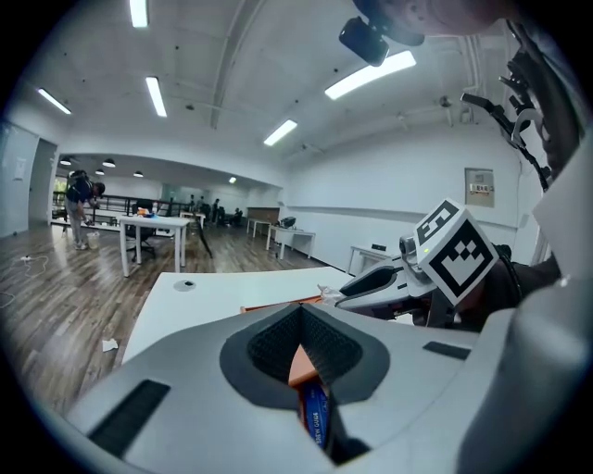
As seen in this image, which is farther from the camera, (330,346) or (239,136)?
(239,136)

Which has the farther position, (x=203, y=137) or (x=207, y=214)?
(x=207, y=214)

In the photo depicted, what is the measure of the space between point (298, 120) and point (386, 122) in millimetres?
1847

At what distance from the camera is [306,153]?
12.736 feet

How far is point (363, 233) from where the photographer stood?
260.7 centimetres

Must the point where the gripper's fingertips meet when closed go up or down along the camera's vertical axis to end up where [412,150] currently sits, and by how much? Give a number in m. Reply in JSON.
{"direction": "up", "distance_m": 1.491}

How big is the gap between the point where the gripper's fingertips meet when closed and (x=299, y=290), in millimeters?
378

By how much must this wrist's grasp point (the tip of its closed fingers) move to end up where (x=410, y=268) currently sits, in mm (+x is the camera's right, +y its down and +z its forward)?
(125, -14, 27)

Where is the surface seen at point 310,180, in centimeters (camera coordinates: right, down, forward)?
(35.3, -153.8, 379.6)

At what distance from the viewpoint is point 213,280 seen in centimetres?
40.0

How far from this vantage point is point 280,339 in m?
0.077

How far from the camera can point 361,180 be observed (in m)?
2.582

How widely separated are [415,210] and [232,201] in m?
5.875

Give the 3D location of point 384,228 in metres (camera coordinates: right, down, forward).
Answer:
(1.537, -0.128, 2.287)

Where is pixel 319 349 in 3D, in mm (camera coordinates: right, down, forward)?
(14, 77, 78)

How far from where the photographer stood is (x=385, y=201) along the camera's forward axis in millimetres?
2205

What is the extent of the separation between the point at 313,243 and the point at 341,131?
2813 mm

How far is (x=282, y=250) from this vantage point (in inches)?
128.72

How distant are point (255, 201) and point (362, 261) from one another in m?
4.920

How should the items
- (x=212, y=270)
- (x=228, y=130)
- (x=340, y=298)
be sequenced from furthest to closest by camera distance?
1. (x=228, y=130)
2. (x=212, y=270)
3. (x=340, y=298)

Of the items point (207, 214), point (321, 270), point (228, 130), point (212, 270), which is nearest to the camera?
point (321, 270)

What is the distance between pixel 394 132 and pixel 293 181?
10.387 feet

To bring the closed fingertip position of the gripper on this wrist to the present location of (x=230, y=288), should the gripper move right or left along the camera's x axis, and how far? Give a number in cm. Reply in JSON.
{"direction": "left", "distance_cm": 21.4}

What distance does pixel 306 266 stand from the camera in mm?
3085

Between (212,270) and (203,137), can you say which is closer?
(212,270)

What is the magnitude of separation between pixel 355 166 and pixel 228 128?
3499mm

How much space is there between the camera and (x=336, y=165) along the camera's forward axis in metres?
3.088
